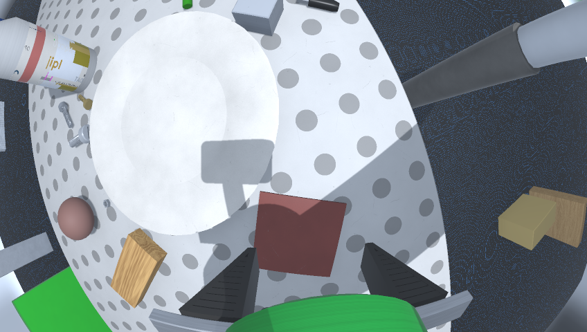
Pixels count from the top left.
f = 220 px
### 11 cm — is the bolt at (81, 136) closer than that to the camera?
No.

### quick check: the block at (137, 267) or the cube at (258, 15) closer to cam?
The cube is nearer the lens.

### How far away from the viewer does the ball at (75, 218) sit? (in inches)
Looks like 6.5 in.

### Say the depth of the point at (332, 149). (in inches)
7.9 in from the camera.

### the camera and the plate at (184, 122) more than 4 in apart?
Yes.

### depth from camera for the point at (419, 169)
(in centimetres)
The point at (419, 169) sits about 20.3 cm away.

